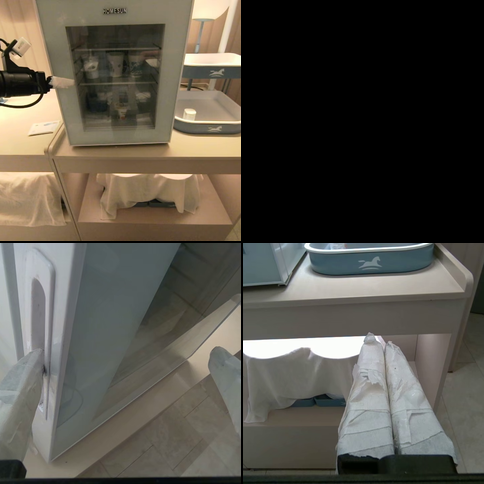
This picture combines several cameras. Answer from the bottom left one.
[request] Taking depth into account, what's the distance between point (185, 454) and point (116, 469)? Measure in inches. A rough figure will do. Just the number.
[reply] 19
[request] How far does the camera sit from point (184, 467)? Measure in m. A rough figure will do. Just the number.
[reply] 1.34
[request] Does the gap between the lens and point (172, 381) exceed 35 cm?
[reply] Yep
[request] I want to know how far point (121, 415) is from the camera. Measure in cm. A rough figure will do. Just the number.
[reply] 40
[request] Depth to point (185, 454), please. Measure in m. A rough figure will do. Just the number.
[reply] 1.38
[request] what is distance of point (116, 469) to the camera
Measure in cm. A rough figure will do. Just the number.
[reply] 119
